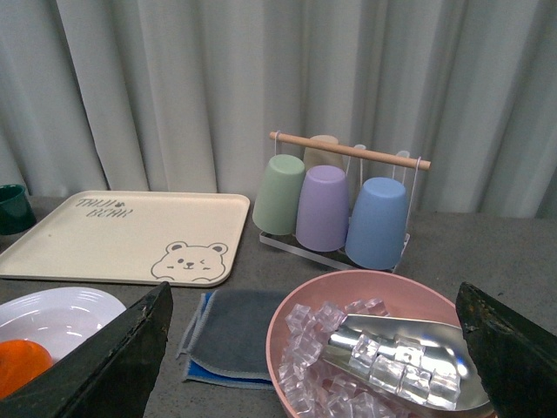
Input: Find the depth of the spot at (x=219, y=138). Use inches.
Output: 26.7 inches
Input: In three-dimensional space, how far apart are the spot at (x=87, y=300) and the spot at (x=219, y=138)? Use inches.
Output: 14.7 inches
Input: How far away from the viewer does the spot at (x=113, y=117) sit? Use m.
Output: 0.638 meters
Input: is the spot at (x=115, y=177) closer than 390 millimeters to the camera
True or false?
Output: False
